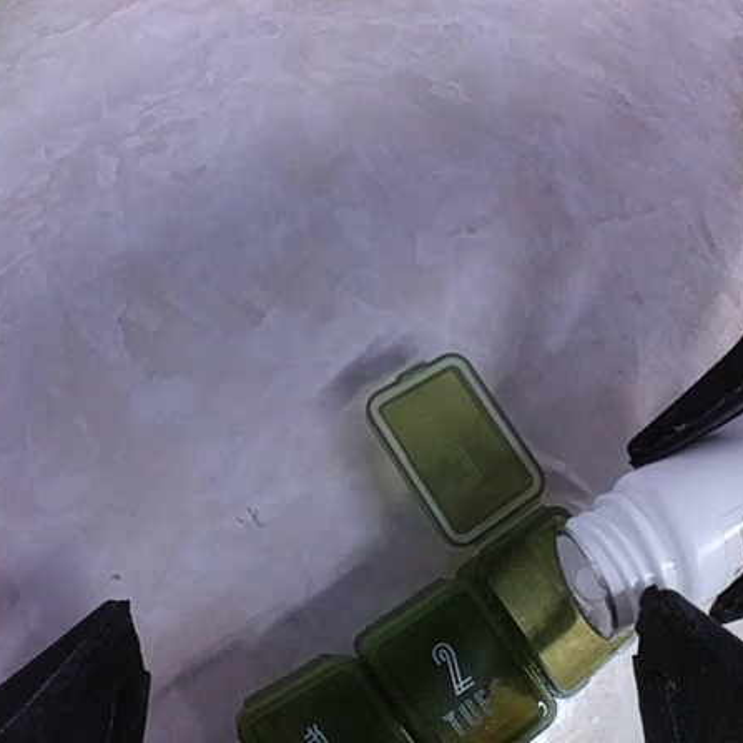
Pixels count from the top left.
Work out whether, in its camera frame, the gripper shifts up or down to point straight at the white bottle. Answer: Move up in the image.
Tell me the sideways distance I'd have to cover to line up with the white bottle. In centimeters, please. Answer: Approximately 5.5 cm to the right.
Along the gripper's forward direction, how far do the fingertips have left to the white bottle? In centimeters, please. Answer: It's 0.8 cm.
